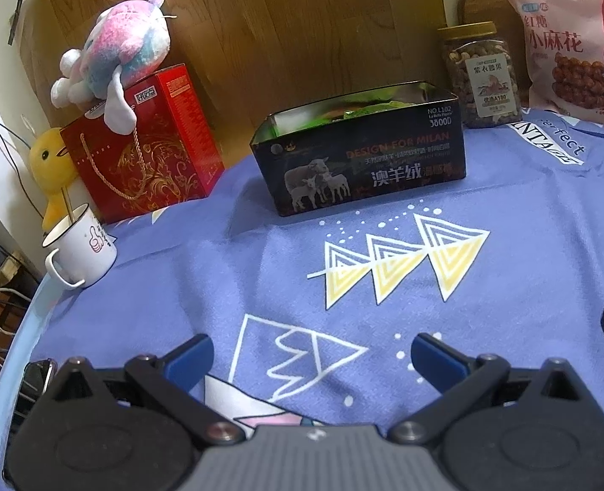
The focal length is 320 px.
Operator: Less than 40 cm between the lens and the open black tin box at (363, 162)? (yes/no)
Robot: Yes
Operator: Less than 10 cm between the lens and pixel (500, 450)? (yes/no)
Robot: Yes
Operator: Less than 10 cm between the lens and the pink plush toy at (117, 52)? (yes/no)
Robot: No
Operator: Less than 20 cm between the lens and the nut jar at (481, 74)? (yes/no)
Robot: No
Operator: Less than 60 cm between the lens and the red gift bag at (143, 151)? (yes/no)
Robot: Yes
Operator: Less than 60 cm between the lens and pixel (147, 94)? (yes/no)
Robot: Yes
